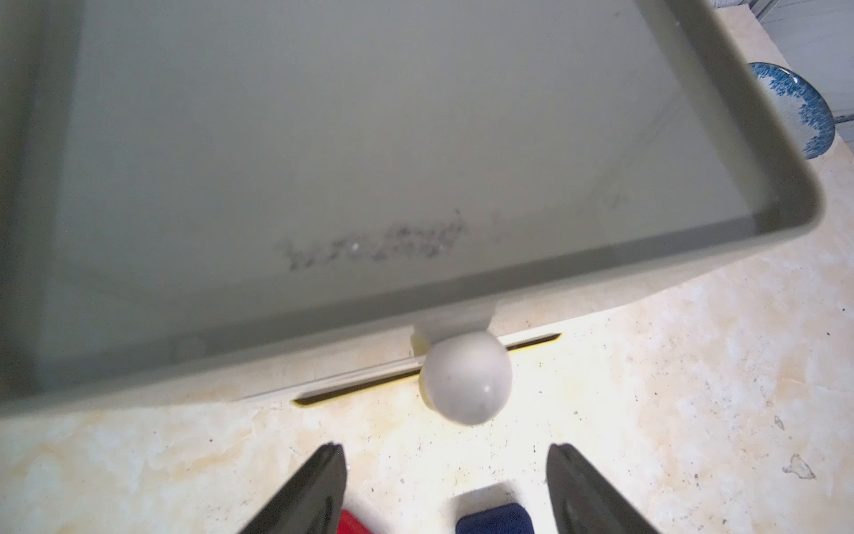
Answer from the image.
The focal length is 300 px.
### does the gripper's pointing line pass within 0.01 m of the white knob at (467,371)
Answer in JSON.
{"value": false}

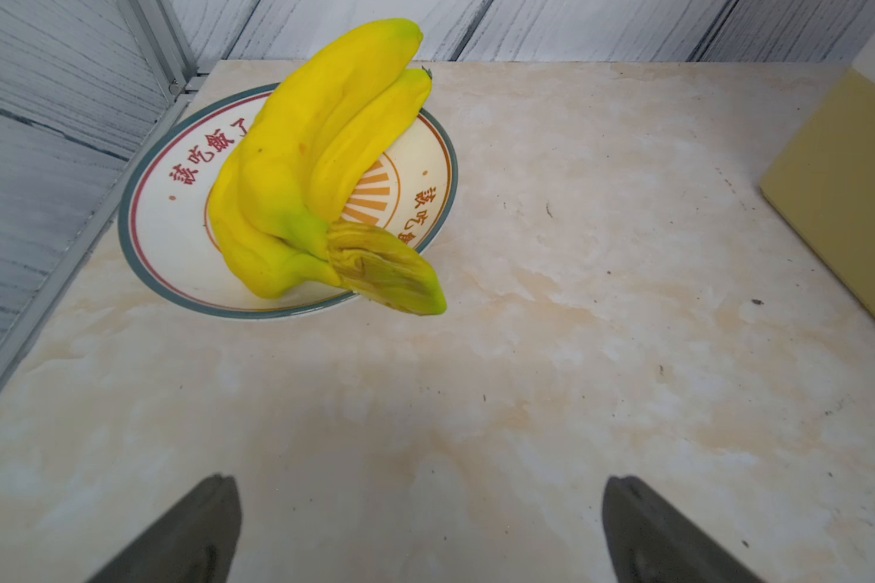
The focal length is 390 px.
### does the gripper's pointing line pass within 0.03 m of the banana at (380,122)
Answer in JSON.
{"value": false}

